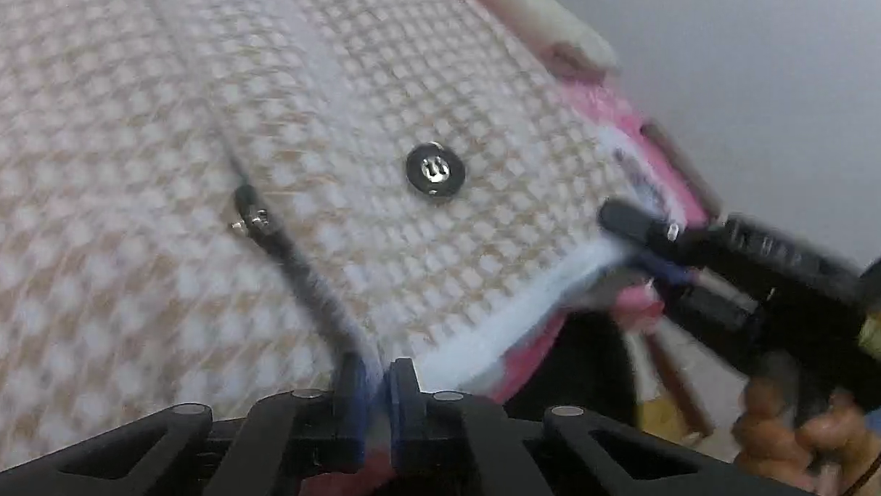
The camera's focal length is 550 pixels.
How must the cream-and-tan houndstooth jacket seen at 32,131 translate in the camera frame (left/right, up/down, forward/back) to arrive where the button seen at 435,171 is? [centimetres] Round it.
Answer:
right by 13; down by 0; forward by 9
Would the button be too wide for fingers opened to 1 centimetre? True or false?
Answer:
True
